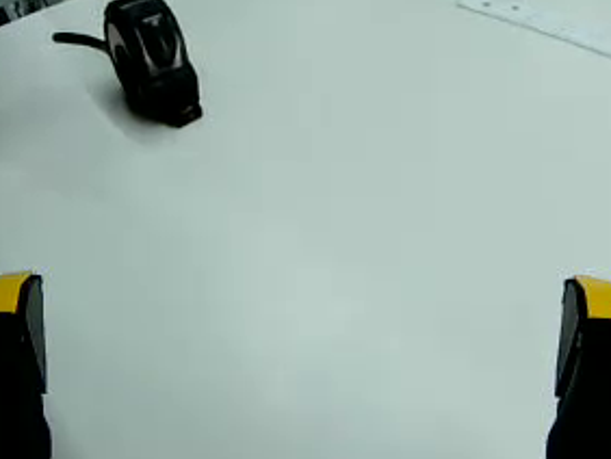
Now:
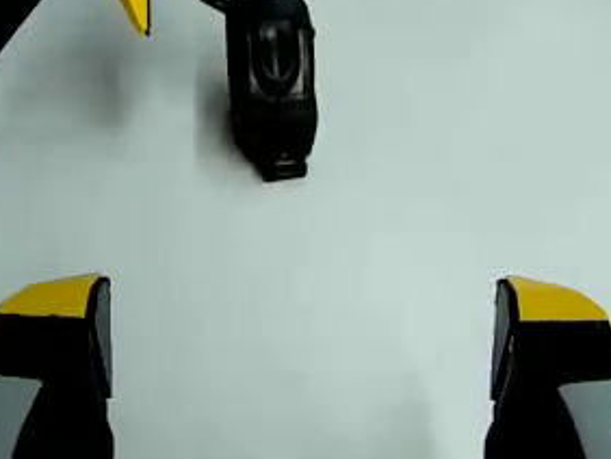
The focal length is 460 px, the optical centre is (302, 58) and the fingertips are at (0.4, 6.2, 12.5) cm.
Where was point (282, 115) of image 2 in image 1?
[174, 79]
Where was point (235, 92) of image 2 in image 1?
[129, 80]
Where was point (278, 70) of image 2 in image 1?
[166, 47]
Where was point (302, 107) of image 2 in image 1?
[185, 69]
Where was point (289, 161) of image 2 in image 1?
[189, 107]
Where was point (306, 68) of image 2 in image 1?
[179, 43]
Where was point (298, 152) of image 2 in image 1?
[192, 100]
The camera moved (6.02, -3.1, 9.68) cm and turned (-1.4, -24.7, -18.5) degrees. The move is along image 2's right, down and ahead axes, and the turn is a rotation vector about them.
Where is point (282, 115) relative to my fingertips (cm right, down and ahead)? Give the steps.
Match in image 1: (174, 79)
Lens distortion: small
With the camera's turn undone = (174, 79) rotated by (1.4, 24.7, 18.5) degrees = (374, 58)
Parallax in x = 374 - 282 = 92 px
Pixels from centre = 374 - 302 = 72 px
Depth = (focal length · move right - pixels from centre · move ahead) / parallax = (460 · 6.02 - 72 · 9.68) / 92 = (2769.2 - 696.96) / 92 = 2072.24 / 92 = 22.5 cm
Right of the camera = (x - centre x) · depth / focal length = (282 - 302) · 22.5 / 460 = -1.0 cm
Down from the camera = (y - centre y) · depth / focal length = (115 - 58) · 22.5 / 460 = 2.8 cm
From the fingertips = (right, down, depth) - fingertips = (-1.0, 2.8, 22.5) - (0.4, 6.2, 12.5) = (-1.4, -3.4, 10.0) cm
Between the fingers? no
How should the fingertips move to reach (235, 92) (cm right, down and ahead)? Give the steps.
Match in image 1: (129, 80)
Lens distortion: too large to triangulate
Depth ≈ 24.6 cm
Right of the camera = (x - centre x) · depth / focal length = (235 - 302) · 24.6 / 460 = -3.6 cm
Down from the camera = (y - centre y) · depth / focal length = (92 - 58) · 24.6 / 460 = 1.8 cm
From the fingertips = (right, down, depth) - fingertips = (-3.6, 1.8, 24.6) - (0.4, 6.2, 12.5) = (-4.0, -4.4, 12.1) cm
Between the fingers? no
